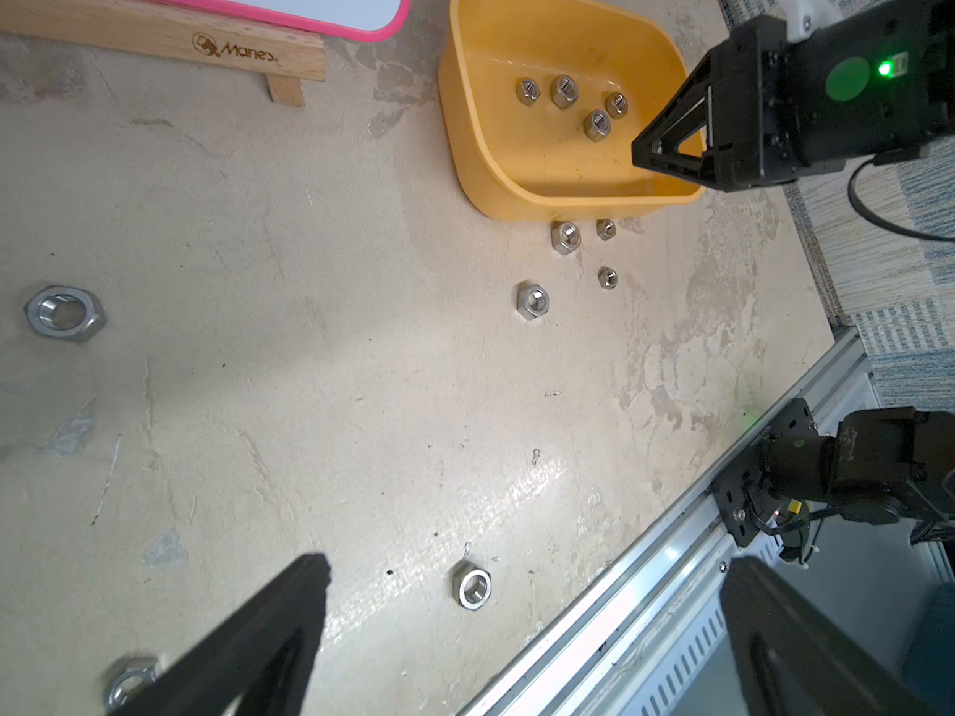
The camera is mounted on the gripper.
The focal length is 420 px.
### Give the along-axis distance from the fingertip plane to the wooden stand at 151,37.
About 17.3 centimetres along the axis.

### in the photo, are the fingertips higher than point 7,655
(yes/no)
Yes.

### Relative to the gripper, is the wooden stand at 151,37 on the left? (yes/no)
yes

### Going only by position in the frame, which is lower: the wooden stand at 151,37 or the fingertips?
The fingertips are lower in the frame.

